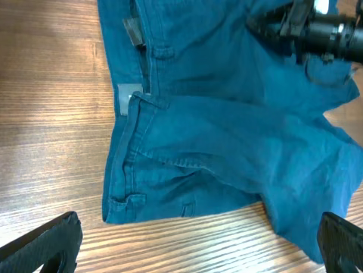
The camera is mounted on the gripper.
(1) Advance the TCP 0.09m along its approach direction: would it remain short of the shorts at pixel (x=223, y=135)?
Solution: Yes
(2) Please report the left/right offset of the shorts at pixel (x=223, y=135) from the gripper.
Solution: Right by 0.028m
